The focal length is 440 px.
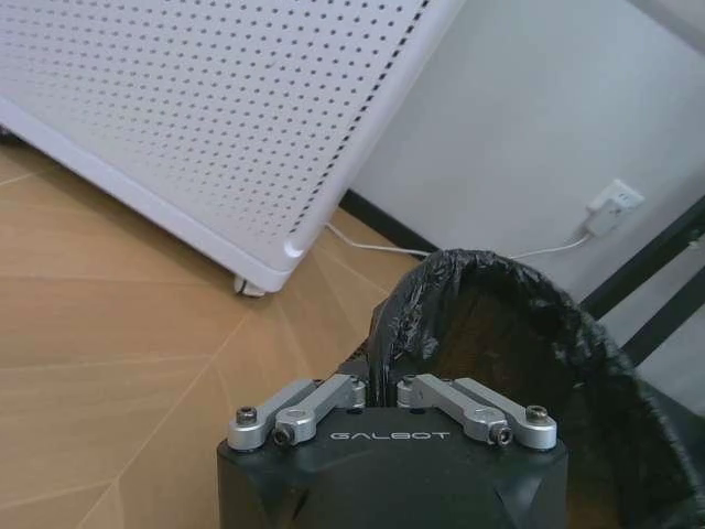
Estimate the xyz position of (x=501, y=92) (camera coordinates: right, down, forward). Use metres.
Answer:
(0.315, -0.383, 0.925)

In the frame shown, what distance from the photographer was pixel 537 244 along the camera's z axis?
1057mm

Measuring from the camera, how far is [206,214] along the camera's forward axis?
620 mm

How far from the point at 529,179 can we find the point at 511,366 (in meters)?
0.800

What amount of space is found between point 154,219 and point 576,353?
0.585 meters

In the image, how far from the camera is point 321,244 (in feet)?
3.138

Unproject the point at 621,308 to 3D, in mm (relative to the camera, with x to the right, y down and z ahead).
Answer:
(669, 93, 1079)

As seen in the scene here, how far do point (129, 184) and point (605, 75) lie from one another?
2.973 ft

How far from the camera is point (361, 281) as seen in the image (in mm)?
934

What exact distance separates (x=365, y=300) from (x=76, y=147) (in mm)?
554

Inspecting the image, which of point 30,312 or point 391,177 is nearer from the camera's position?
point 30,312

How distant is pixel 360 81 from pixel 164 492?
0.489m

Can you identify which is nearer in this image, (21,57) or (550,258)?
(21,57)

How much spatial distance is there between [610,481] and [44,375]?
1.737 ft

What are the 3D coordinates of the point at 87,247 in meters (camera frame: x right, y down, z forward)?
(-0.384, -0.034, 0.619)

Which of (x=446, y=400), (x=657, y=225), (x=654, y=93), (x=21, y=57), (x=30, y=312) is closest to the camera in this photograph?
(x=446, y=400)

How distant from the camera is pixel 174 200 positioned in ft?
2.037

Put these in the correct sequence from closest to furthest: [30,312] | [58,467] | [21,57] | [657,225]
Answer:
[58,467] → [30,312] → [21,57] → [657,225]

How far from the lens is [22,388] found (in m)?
0.444

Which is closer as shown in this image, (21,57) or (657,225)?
(21,57)

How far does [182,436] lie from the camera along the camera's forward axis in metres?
0.492

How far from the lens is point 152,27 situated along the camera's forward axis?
1.683 ft

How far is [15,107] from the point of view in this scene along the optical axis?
61.0 cm
